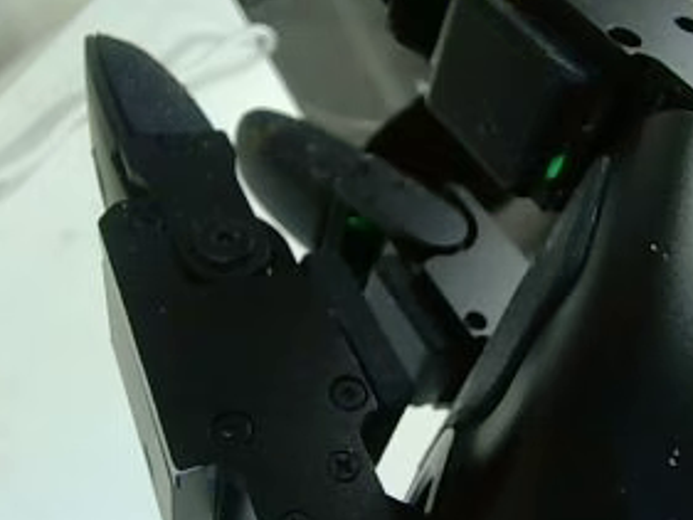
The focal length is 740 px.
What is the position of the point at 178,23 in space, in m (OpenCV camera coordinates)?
(-0.100, -0.143, 0.465)

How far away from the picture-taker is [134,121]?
9.9 cm

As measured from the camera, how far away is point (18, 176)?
31.8 cm

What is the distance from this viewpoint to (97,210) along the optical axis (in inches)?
13.51

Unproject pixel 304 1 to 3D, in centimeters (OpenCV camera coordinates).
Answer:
(-13.3, -85.0, 248.6)

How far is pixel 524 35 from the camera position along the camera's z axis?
3.53 inches

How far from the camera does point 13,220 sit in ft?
1.00

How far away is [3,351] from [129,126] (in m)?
0.21

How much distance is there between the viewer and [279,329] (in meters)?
0.08

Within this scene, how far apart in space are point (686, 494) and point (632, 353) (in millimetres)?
11

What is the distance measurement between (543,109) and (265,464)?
0.174 feet

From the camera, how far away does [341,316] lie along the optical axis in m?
0.08

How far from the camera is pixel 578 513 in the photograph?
5.2cm

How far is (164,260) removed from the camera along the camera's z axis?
0.09m

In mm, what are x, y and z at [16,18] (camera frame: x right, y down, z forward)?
(-50, -37, 120)
